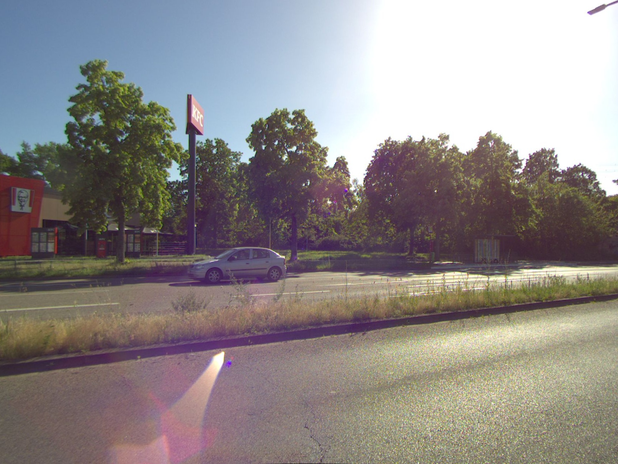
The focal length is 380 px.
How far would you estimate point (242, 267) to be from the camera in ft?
50.7

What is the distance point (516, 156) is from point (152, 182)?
7349 centimetres

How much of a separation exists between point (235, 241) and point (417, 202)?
3478 centimetres

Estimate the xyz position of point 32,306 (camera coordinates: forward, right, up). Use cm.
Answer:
(799, -580, -151)

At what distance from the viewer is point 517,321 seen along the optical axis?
23.7ft

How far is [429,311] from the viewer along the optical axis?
736 centimetres

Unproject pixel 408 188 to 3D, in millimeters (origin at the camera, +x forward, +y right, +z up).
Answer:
(36986, 9675, 4064)

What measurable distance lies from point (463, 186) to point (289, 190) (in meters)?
23.5

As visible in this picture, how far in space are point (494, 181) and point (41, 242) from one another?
42.4 meters

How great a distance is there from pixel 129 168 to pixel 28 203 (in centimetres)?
1594

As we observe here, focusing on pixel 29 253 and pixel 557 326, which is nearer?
pixel 557 326

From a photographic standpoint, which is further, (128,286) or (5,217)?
(5,217)

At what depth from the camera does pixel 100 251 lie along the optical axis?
30.8 meters

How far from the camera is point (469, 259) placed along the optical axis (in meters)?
36.1

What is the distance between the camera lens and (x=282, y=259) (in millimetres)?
16374

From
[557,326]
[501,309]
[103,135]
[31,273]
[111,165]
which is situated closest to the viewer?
[557,326]

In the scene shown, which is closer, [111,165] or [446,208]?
[111,165]

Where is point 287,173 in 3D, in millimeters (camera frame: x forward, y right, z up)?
(26385, -1501, 3904)

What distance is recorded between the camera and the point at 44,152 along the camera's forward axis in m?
59.3

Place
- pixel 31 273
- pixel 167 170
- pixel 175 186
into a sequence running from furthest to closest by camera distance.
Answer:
1. pixel 175 186
2. pixel 167 170
3. pixel 31 273

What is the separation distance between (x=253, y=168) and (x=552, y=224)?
39.7 meters

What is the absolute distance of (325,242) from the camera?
181 ft

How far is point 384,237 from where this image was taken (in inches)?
2184
